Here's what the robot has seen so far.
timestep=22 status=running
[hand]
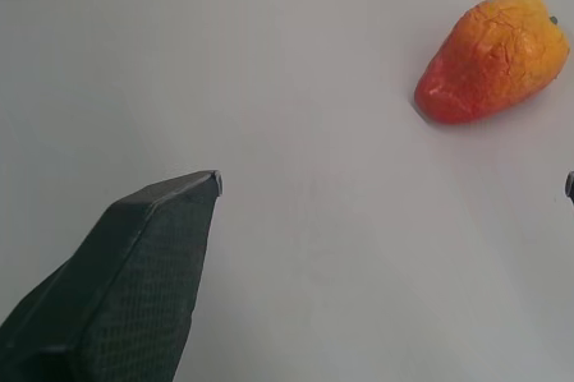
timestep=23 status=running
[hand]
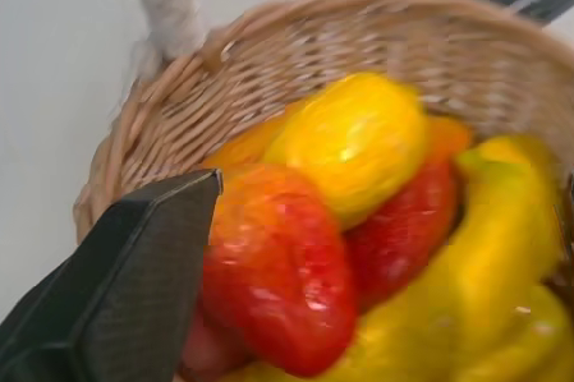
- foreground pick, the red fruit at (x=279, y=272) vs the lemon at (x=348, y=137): red fruit
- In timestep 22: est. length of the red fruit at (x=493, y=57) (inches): 2.8
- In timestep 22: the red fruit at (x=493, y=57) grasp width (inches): 1.7
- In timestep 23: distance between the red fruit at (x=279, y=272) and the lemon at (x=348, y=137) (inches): 2.3
